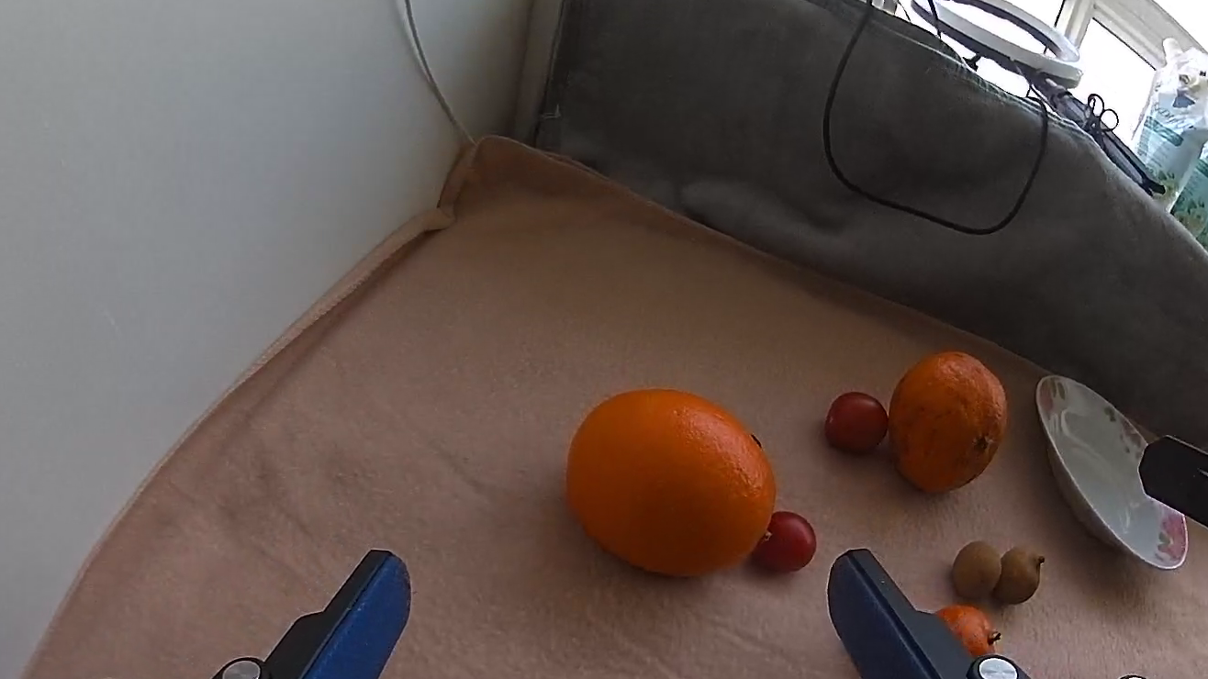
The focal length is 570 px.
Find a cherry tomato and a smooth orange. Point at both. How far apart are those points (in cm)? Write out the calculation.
Cherry tomato: at (786, 544), depth ≈ 20.6 cm
Smooth orange: at (668, 483), depth ≈ 17.4 cm
Difference in the image plane ≈ 5.7 cm
Depth difference = 20.6 - 17.4 = 3.2 cm
Straight-line distance = √(difference in the image plane² + depth difference²) = √(5.7² + 3.2²) = 6.5 cm
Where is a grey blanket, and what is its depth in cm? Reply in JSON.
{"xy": [688, 81], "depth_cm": 32.8}
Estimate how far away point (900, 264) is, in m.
0.343
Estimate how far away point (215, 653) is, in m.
0.132
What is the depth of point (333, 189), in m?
0.226
